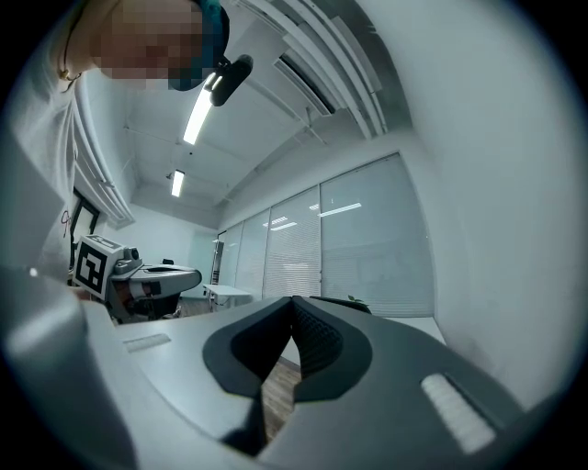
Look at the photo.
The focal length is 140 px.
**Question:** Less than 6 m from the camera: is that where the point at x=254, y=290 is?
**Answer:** yes

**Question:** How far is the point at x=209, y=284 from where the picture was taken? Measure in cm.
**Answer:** ~421.9 cm

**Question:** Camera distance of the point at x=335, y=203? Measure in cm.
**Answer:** ~182.4 cm

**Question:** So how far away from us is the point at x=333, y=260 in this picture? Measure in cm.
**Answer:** ~165.2 cm

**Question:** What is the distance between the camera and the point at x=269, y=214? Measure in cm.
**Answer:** ~277.9 cm

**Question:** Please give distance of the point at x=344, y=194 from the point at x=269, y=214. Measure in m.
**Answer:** ~1.558 m

